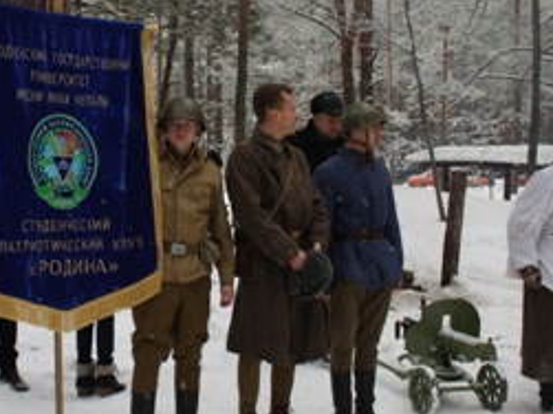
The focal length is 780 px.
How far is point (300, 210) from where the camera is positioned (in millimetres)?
5110

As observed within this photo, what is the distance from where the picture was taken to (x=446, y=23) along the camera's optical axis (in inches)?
1334

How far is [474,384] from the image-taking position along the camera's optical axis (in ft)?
21.4

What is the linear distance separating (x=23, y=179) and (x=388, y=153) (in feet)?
79.1

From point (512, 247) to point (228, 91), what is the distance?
2310 centimetres

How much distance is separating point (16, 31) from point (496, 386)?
4.52 metres

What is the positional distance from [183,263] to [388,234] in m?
1.67

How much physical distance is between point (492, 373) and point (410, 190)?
2234 cm

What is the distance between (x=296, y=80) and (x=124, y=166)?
2802cm

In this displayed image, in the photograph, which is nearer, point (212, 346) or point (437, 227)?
point (212, 346)

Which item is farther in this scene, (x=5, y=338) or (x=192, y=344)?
(x=5, y=338)

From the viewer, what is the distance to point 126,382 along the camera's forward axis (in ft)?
21.0

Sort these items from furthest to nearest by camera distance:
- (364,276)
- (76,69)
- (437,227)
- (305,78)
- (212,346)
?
(305,78), (437,227), (212,346), (364,276), (76,69)

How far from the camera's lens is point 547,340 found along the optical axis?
6380mm

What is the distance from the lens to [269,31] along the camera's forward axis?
22.0 metres

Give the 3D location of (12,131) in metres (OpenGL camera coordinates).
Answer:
(-1.50, 0.44, -4.28)

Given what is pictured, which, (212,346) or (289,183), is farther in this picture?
(212,346)

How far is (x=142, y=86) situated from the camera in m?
4.88

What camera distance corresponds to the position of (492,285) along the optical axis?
522 inches

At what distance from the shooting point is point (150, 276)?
4.68 metres

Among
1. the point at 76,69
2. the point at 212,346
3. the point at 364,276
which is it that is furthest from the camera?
the point at 212,346

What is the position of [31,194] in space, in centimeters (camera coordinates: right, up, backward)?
(-140, 7, -436)

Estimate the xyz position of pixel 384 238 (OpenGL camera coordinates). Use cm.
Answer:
(72, -22, -567)
